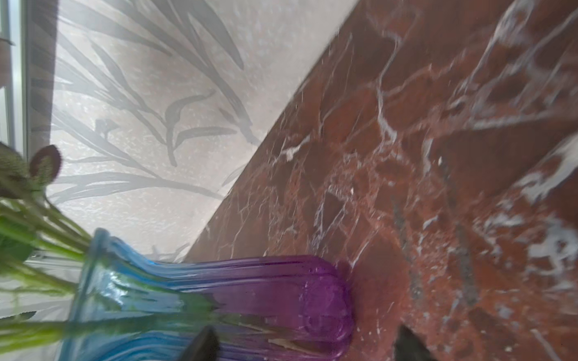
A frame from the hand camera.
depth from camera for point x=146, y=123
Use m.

0.555 m

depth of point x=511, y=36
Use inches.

7.9 in

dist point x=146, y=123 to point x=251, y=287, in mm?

442 mm

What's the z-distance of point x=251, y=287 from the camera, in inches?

9.5 in

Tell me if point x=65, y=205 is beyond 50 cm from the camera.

yes

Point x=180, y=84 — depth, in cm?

50.3 cm

